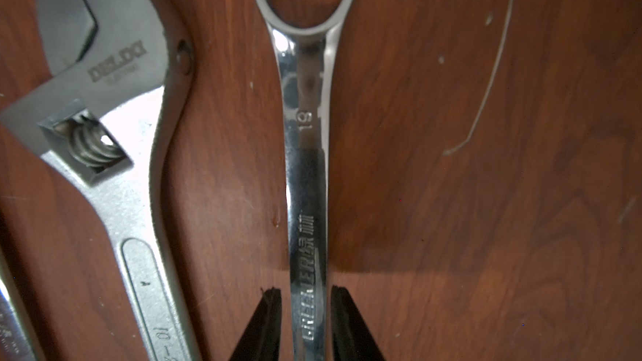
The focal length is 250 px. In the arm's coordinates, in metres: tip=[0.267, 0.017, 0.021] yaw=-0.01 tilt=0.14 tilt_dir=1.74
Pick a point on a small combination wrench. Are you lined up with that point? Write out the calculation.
Small combination wrench: pixel (306, 177)
Where the gripper would land: (313, 306)
Offset right in the image ≈ -0.002 m
Offset up in the image ≈ 0.049 m
Image right, in the arm's axes = (cos(yaw), sin(yaw)) = (cos(-0.01), sin(-0.01)) = (1.000, -0.010)
Image up, in the arm's axes = (-sin(yaw), cos(yaw)) = (0.010, 1.000)
Move = offset right × image right + offset up × image up = -0.002 × (1.000, -0.010) + 0.049 × (0.010, 1.000) = (-0.002, 0.049) m
Target = tip + move = (0.267, 0.017) + (-0.002, 0.049) = (0.265, 0.066) m
Distance to move = √((-0.002)² + 0.049²) = 0.049 m
Lined up (within 0.02 m)? 0.049 ≥ 0.02, so no
